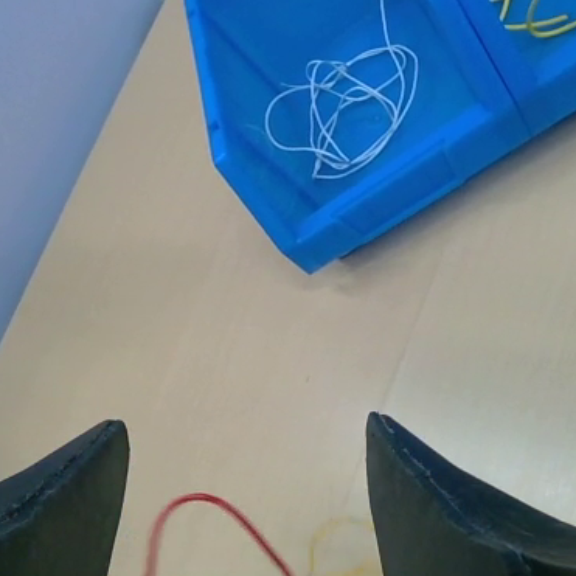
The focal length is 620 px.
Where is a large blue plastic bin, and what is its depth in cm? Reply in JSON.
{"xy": [258, 25], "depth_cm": 47.8}
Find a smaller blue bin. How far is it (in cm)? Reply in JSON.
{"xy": [555, 75], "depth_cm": 29.9}
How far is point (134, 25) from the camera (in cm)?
78.5
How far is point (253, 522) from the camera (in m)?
0.389
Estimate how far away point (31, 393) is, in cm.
61.9
